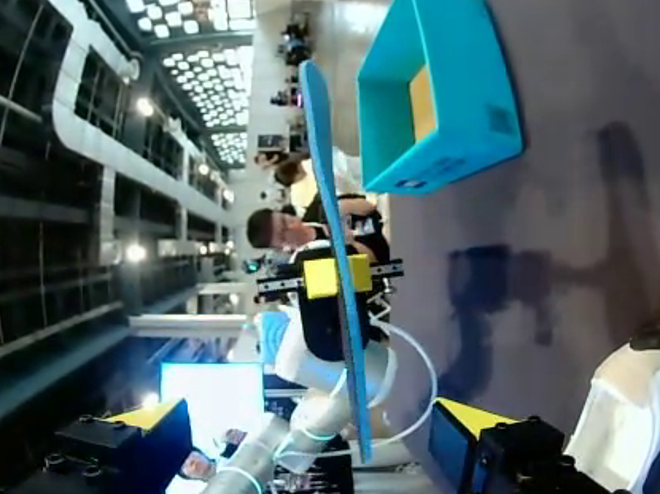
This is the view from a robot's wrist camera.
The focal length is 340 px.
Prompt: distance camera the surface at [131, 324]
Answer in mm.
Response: 6220

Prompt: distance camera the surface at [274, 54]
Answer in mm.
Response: 6568

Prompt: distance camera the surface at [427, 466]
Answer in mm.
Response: 626

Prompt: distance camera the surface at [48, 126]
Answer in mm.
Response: 3927

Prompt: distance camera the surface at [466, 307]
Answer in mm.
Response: 556

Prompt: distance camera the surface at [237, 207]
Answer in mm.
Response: 7727

